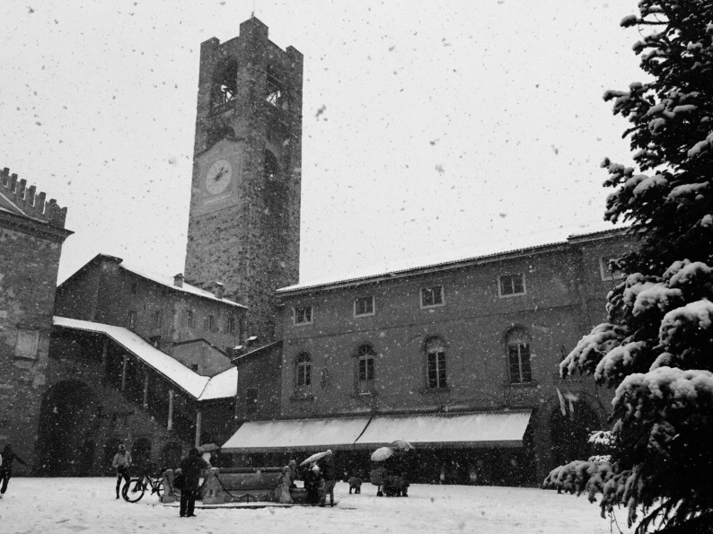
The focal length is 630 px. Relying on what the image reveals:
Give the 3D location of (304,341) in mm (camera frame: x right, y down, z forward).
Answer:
(-2392, 3452, 29031)

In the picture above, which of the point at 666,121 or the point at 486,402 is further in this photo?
the point at 486,402

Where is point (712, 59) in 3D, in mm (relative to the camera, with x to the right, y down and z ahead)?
(3513, -2047, 6184)

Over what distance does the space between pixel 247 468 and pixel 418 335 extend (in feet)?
39.6

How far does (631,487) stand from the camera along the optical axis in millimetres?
5461

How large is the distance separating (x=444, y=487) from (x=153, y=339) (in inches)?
803

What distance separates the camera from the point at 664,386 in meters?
4.78

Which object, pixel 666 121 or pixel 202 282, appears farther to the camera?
pixel 202 282

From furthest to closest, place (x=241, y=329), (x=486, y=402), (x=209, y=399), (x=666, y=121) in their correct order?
1. (x=241, y=329)
2. (x=209, y=399)
3. (x=486, y=402)
4. (x=666, y=121)

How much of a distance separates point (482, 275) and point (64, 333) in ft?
68.3

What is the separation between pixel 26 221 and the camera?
2973 centimetres

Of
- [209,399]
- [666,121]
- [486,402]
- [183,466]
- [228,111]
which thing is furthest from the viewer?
[228,111]

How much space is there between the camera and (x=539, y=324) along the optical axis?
78.0 ft

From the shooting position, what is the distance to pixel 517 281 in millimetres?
24781

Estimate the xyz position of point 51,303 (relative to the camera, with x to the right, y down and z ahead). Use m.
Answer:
(-14.71, 1.78, 30.23)

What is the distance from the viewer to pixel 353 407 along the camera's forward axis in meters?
26.9

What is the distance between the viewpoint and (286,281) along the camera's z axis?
46.4 meters

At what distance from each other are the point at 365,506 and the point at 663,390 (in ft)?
37.6

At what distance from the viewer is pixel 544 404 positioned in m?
22.8

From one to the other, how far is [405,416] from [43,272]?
1873cm

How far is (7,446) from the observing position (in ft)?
47.8

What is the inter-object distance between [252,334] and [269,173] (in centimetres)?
1343

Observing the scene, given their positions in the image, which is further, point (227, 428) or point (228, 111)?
point (228, 111)
